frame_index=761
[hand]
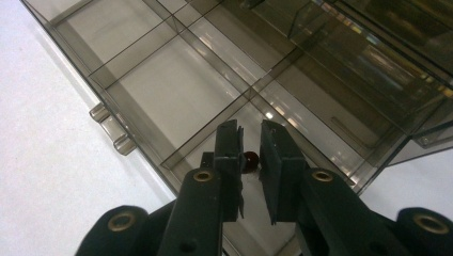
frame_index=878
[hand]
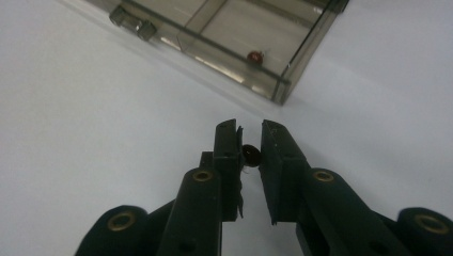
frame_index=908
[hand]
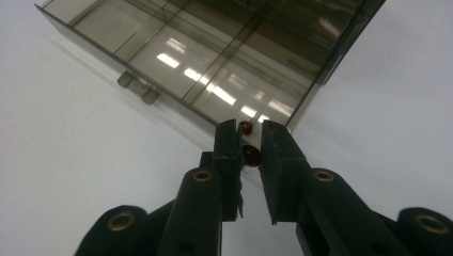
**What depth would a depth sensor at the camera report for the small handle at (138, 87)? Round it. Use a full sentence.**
Relative to the camera, the small handle at (138, 87) sits at a depth of 0.18 m.

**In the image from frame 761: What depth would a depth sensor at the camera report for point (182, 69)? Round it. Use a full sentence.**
Seen from the camera, point (182, 69) lies at a depth of 0.16 m.

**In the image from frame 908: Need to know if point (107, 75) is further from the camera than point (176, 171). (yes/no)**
yes

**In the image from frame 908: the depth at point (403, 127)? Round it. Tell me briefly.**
The depth at point (403, 127) is 0.18 m.

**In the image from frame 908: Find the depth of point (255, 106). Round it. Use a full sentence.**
The estimated depth of point (255, 106) from the camera is 0.19 m.

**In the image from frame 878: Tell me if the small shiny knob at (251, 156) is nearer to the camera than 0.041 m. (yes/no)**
no

